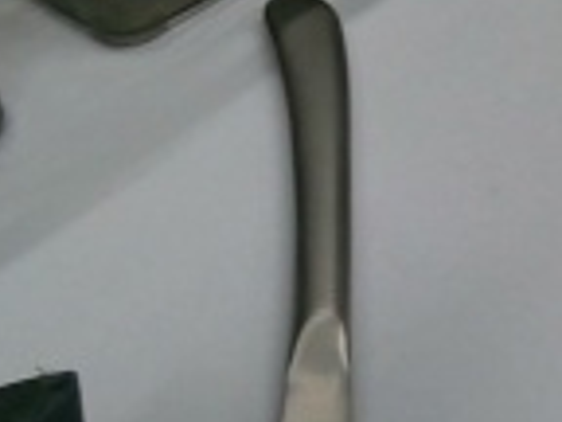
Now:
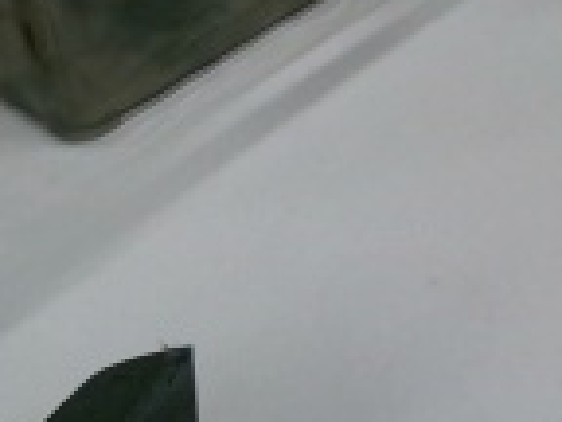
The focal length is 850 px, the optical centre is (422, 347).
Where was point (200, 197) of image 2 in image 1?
[247, 108]
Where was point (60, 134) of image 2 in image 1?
[104, 40]
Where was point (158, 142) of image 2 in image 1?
[204, 52]
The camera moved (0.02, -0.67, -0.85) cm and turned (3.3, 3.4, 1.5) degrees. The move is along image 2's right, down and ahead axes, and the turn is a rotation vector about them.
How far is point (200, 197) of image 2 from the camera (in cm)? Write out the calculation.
In image 1: (247, 108)
Lens distortion: small
Corrected for the turn = (247, 108) rotated by (-3.3, -3.4, -1.5) degrees = (191, 162)
Shift in y = 162 - 197 = -35 px
Pixels from centre = 162 - 347 = -185 px
Depth = (focal length * move down - pixels from centre * move ahead) / shift = (850 * (-0.67) - (-185) * (-0.85)) / (-35) = (-569.5 - 157.25) / (-35) = -726.75 / (-35) = 20.8 cm
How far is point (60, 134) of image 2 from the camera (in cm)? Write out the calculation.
In image 1: (104, 40)
Lens distortion: small
Corrected for the turn = (104, 40) rotated by (-3.3, -3.4, -1.5) degrees = (44, 97)
Shift in y = 97 - 134 = -37 px
Pixels from centre = 97 - 347 = -250 px
Depth = (focal length * move down - pixels from centre * move ahead) / shift = (850 * (-0.67) - (-250) * (-0.85)) / (-37) = (-569.5 - 212.5) / (-37) = -782 / (-37) = 21.1 cm
